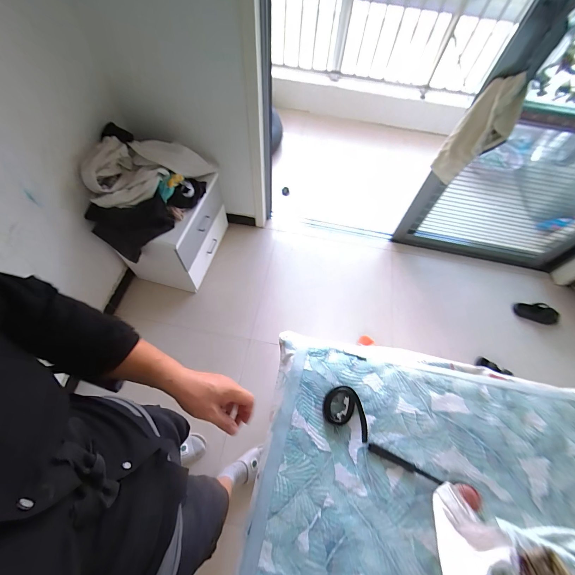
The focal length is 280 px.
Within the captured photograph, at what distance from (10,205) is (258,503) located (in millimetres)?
1246

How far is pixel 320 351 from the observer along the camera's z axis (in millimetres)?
1074

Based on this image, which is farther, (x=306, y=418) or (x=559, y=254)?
(x=559, y=254)

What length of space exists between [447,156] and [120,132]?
1.442 meters

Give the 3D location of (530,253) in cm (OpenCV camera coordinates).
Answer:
(161.0, -22.8, 183.7)

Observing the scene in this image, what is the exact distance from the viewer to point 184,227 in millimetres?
1284

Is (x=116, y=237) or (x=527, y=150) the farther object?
(x=527, y=150)

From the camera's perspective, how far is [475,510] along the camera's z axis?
2.583 feet

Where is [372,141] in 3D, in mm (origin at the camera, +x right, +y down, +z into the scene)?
(770, -1318, 2505)

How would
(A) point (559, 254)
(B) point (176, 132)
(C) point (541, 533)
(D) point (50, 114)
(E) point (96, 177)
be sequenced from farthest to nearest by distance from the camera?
1. (A) point (559, 254)
2. (B) point (176, 132)
3. (E) point (96, 177)
4. (D) point (50, 114)
5. (C) point (541, 533)

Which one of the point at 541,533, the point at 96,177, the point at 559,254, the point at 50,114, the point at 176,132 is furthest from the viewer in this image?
the point at 559,254

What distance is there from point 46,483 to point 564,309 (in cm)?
230.4

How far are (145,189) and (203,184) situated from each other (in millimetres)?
293

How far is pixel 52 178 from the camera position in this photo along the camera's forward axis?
1.097 meters

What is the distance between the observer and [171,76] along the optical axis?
0.845 m

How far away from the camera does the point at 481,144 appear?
1182mm

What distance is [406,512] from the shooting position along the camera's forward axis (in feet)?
2.734

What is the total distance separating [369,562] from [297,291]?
1373 millimetres

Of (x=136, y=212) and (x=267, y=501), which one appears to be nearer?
(x=267, y=501)

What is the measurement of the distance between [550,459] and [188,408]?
1180mm

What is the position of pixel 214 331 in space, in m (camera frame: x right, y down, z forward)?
(-0.429, 0.255, 1.624)

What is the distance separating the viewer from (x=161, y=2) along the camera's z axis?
464 millimetres

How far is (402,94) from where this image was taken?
208.4 centimetres
